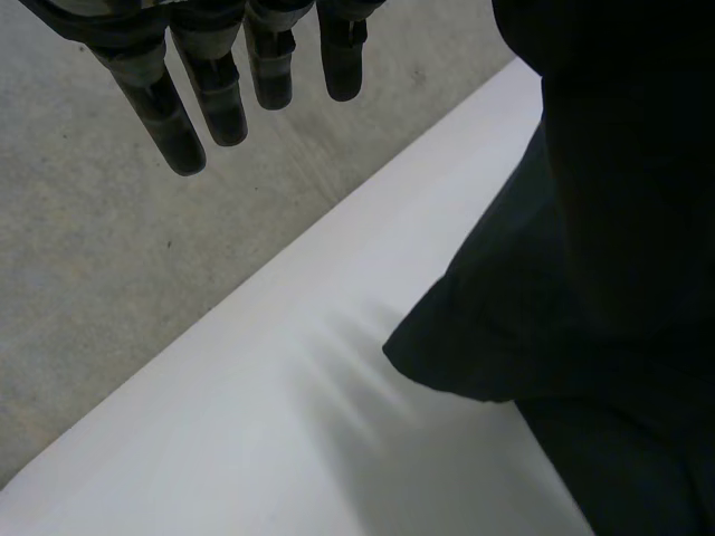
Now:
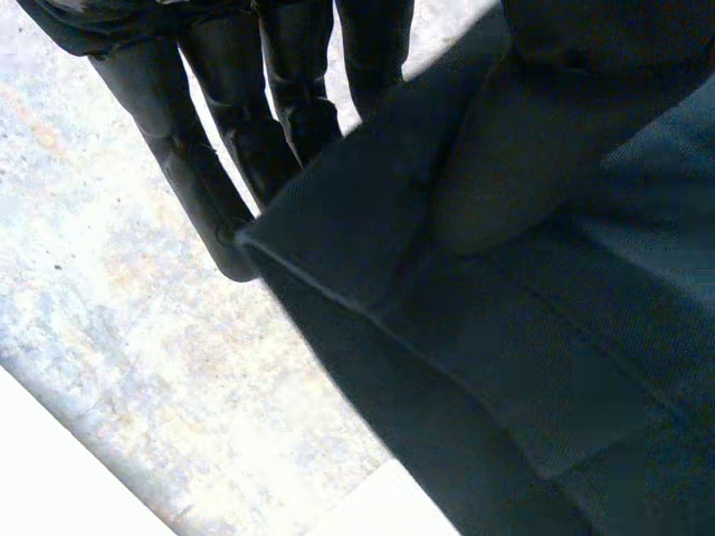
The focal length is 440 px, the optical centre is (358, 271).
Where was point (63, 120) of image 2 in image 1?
out of view
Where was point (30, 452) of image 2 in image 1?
out of view
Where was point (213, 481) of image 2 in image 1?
out of view
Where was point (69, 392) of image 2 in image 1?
out of view
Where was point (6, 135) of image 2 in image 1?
out of view
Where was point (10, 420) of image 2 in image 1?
out of view
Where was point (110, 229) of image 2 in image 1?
out of view
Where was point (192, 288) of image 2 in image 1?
out of view
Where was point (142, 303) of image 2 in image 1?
out of view
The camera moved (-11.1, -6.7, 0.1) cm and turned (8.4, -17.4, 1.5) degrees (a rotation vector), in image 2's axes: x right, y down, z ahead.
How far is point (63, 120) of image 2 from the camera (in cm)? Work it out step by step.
In image 1: out of view, so can't triangulate
Estimated depth ≈ 50.5 cm
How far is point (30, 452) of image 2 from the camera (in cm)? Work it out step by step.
In image 1: out of view, so can't triangulate
Estimated depth ≈ 50.4 cm
